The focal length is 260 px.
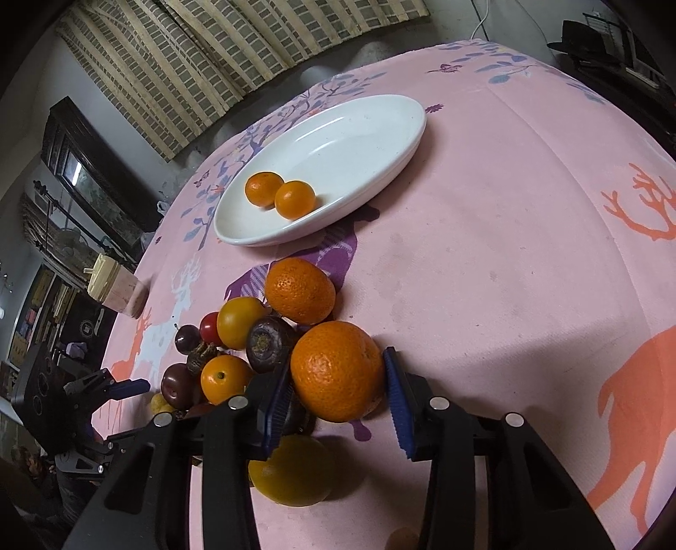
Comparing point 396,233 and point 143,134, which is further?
point 143,134

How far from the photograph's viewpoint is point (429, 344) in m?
0.123

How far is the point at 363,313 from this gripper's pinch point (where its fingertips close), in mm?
35

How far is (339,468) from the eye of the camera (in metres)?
0.109

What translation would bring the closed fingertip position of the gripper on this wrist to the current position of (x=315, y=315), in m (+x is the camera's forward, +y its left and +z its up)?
(0.018, 0.015, 0.021)

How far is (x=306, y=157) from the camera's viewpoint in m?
0.308

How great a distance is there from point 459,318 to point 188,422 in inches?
5.00

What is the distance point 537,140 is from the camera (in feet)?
0.461

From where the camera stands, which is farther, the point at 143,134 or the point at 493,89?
the point at 143,134

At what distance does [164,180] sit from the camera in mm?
1278

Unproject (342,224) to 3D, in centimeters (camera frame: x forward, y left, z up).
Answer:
(20.4, -0.2, 5.1)

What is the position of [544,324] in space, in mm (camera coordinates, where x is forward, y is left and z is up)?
(95, -97, -17)

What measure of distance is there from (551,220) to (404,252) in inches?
3.89

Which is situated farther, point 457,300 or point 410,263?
point 410,263

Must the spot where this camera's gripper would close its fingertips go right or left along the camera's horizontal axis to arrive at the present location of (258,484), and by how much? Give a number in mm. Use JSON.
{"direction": "left", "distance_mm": 37}

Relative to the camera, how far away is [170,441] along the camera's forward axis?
0.175ft

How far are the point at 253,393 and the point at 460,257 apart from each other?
0.127 meters

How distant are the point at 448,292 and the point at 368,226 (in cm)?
8.3

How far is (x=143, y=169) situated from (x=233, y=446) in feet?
6.093

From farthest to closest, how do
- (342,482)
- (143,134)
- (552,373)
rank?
(143,134) → (342,482) → (552,373)

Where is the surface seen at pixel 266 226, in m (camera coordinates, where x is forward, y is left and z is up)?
(0.253, 0.075, 0.063)

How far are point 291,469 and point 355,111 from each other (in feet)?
1.228

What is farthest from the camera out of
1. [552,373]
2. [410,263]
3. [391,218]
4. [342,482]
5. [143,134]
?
[143,134]

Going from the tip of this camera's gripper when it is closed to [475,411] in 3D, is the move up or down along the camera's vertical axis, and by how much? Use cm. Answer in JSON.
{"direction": "down", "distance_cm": 1.8}

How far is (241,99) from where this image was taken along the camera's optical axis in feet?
2.476

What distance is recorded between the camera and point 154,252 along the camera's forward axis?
0.478m

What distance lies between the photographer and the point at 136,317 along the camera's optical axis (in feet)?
1.221
